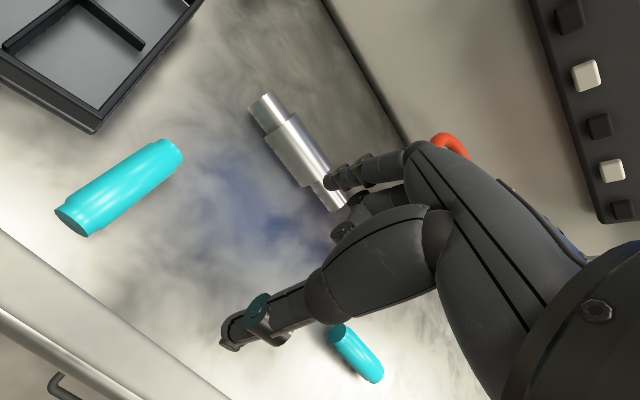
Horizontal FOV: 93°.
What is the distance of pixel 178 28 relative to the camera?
10.69 inches

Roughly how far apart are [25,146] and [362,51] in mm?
477

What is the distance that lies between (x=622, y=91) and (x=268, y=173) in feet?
1.542

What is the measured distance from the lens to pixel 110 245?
0.745 ft

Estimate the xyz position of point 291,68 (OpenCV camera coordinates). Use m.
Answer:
(-0.040, -0.185, 0.426)

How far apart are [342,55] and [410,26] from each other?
12.1 centimetres

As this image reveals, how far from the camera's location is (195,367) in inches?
9.87

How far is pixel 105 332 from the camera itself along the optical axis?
19.9 centimetres

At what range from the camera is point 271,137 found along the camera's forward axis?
335mm

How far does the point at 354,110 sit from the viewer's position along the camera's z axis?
1.720 ft

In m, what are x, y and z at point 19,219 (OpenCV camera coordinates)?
(-0.194, 0.013, 0.195)

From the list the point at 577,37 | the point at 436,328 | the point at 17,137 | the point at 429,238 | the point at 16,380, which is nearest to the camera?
the point at 429,238

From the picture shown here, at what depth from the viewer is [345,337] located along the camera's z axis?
1.136 ft

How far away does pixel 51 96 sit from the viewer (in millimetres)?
201

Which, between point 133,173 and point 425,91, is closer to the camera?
point 133,173

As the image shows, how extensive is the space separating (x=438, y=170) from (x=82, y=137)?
0.259 metres

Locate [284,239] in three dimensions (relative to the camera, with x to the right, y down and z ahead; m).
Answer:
(-0.041, 0.046, 0.349)

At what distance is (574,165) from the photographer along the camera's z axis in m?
0.503

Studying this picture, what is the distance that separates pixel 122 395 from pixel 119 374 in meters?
0.028

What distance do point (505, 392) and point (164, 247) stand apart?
26.1 centimetres

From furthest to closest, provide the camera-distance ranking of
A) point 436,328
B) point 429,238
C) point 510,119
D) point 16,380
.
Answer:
point 16,380 → point 436,328 → point 510,119 → point 429,238

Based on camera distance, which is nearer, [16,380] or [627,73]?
[627,73]

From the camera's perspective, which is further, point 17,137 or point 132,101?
point 132,101
